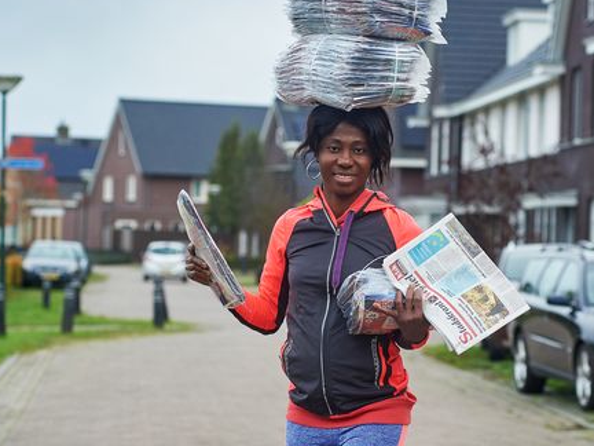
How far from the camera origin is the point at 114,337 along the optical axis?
24.7 meters

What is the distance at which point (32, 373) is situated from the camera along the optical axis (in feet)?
58.1

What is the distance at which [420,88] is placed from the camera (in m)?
4.75

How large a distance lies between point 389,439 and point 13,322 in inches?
958

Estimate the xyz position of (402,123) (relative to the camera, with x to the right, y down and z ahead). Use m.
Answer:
(4.08, -3.87, 57.88)

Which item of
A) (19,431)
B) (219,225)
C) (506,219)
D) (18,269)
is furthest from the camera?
(219,225)

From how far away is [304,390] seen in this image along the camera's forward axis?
4.43 metres

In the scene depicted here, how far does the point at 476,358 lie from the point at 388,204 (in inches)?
640

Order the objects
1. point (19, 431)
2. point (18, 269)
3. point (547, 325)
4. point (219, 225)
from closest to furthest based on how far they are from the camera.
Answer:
point (19, 431), point (547, 325), point (18, 269), point (219, 225)

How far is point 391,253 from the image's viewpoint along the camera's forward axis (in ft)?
14.3

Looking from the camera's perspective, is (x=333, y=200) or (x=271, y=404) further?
(x=271, y=404)

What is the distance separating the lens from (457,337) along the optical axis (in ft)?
13.7

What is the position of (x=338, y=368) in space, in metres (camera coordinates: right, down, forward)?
(0.12, 0.43, 4.37)

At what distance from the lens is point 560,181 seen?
108ft

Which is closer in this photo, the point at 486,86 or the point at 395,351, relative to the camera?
the point at 395,351

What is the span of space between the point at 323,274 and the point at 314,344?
21cm

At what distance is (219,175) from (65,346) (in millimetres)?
53372

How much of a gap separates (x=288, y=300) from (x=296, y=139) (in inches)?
2753

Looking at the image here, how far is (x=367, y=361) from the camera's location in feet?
14.3

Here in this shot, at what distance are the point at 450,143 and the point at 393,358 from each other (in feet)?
134

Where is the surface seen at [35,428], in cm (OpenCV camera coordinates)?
(-215, 169, 1230)

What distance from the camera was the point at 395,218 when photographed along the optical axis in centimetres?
451

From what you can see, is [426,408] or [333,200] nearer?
[333,200]
